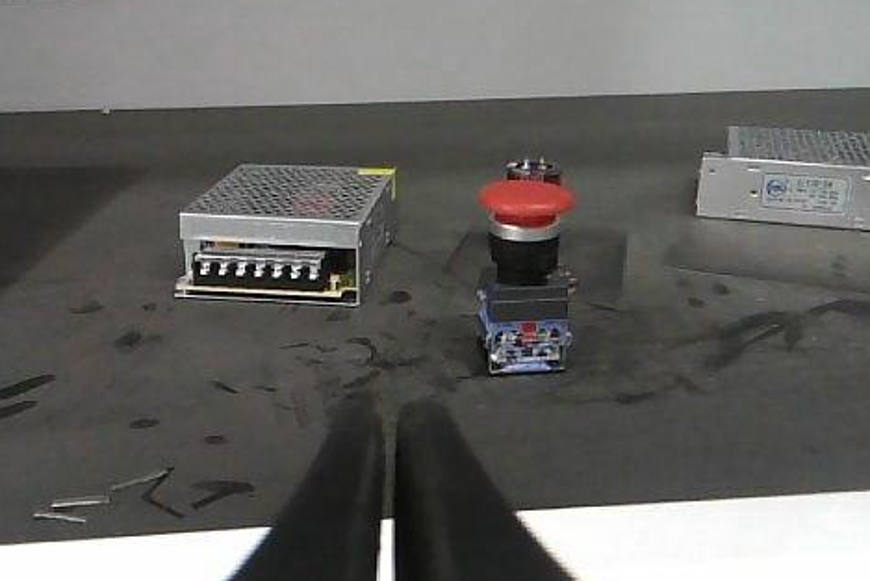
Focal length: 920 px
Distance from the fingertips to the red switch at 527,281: 266 mm.
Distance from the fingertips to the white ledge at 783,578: 168 mm.
